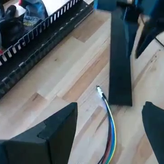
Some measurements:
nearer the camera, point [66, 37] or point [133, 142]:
point [133, 142]
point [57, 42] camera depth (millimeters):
404
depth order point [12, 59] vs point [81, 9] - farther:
point [81, 9]
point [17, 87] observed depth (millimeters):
350
